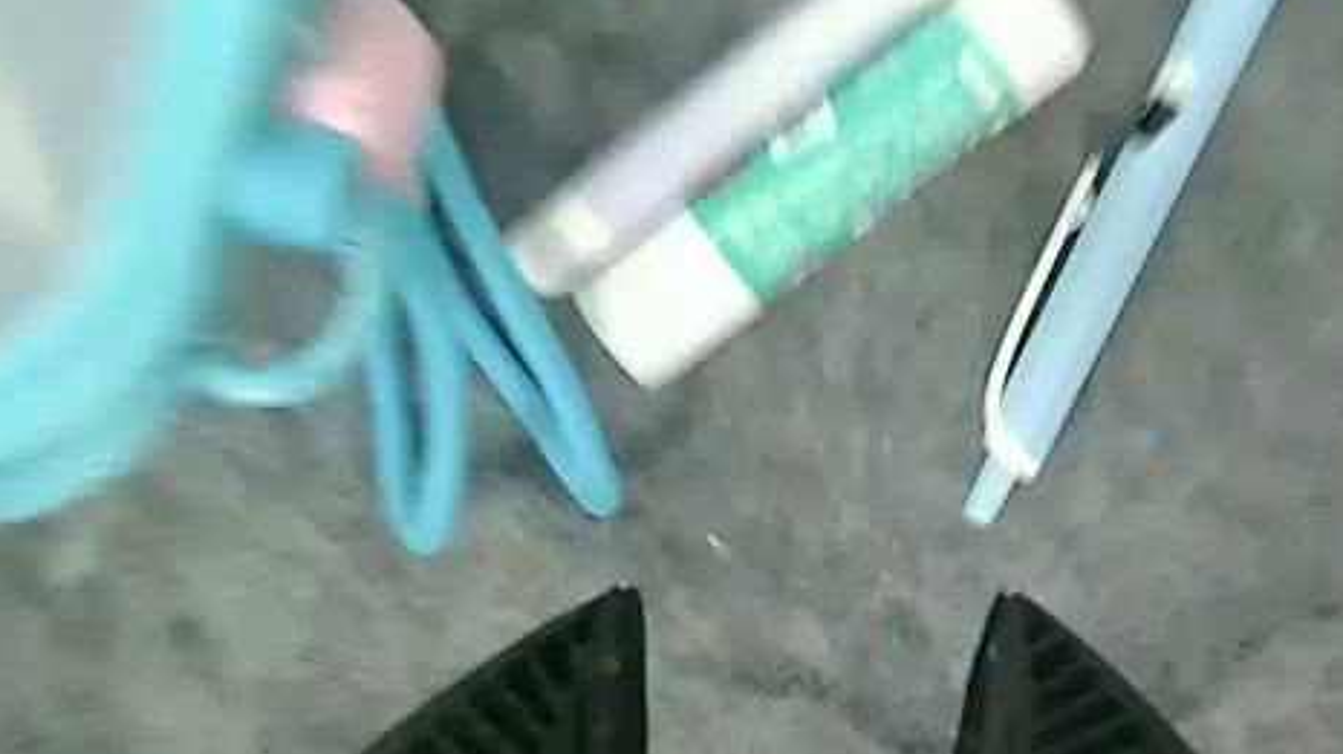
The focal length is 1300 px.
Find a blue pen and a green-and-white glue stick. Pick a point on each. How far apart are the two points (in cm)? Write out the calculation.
Blue pen: at (1107, 229), depth ≈ 20.2 cm
Green-and-white glue stick: at (1009, 41), depth ≈ 18.9 cm
Difference across the image ≈ 3.1 cm
Depth difference = 20.2 - 18.9 = 1.3 cm
Total distance = √(difference across the image² + depth difference²) = √(3.1² + 1.3²) = 3.4 cm
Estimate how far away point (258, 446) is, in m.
0.210
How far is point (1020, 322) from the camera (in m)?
0.205
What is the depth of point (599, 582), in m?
0.214
